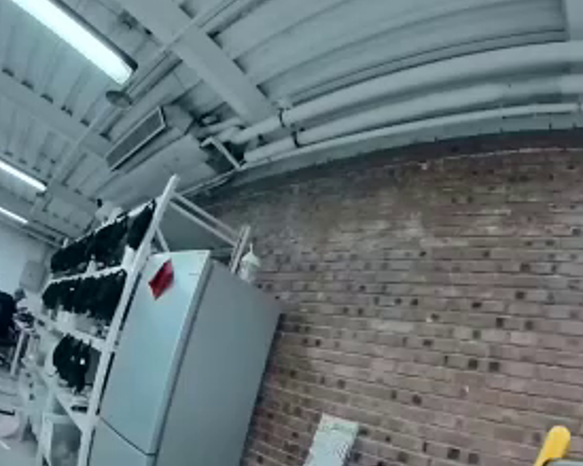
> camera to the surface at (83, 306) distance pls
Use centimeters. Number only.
182.9
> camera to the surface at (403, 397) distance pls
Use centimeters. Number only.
108.7
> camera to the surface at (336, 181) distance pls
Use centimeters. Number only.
204.1
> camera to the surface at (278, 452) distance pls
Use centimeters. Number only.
128.4
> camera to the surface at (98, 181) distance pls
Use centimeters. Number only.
409.5
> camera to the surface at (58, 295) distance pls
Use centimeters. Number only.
247.4
